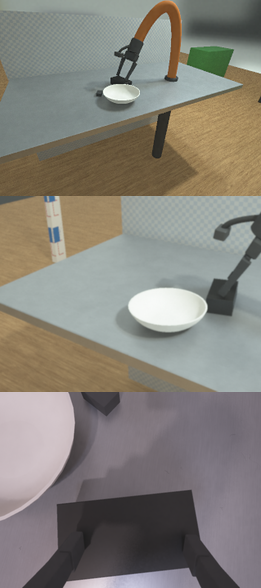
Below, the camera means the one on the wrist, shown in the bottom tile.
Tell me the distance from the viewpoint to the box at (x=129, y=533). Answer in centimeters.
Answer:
approximately 12.4cm
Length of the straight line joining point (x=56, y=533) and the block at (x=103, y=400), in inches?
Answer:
approximately 6.2in
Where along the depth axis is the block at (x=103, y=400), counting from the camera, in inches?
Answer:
approximately 6.7in
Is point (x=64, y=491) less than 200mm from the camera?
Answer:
yes
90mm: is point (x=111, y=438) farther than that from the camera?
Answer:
yes
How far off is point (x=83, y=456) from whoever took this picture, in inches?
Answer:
approximately 7.0in
